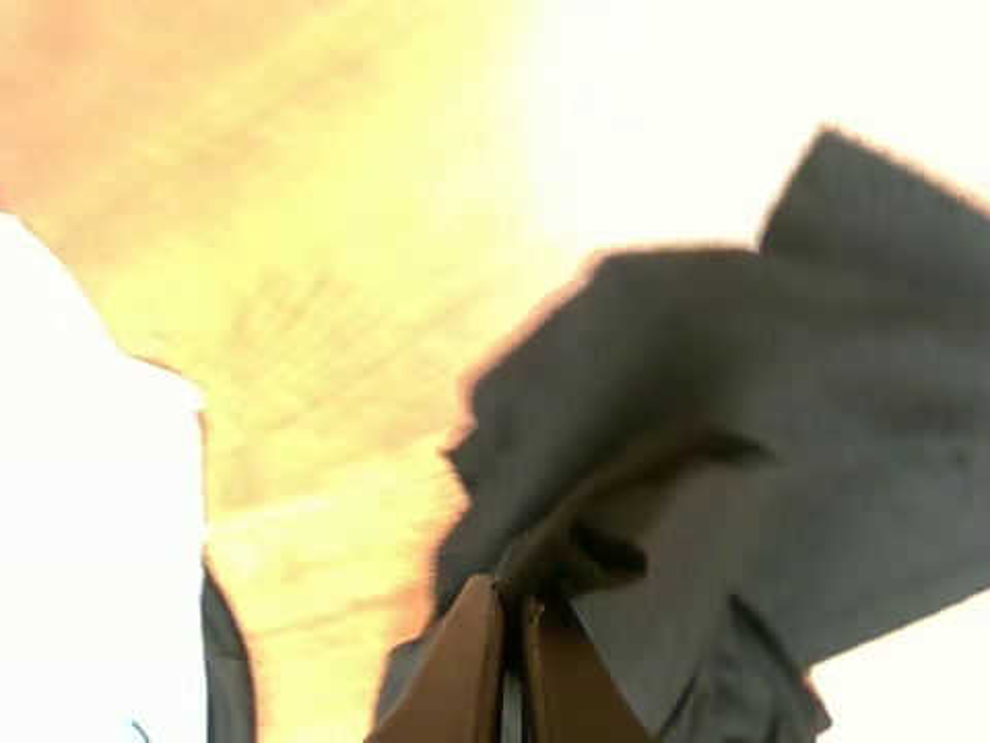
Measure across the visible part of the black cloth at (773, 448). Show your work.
Actual size ≈ 20.5 cm
Edge pixels: (642, 253), (894, 628)
Apparent size = sqrt((894 - 642)^2 + (628 - 253)^2) = 452 px
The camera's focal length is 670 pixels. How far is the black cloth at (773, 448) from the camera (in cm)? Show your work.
Depth = focal length * actual size / apparent size = 670 * 20.5 / 452 = 30.4 cm
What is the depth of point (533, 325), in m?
0.339
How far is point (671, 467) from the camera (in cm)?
31.1
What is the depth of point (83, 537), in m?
0.433
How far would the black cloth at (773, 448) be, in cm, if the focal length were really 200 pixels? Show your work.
Depth = focal length * actual size / apparent size = 200 * 20.5 / 452 = 9.1 cm
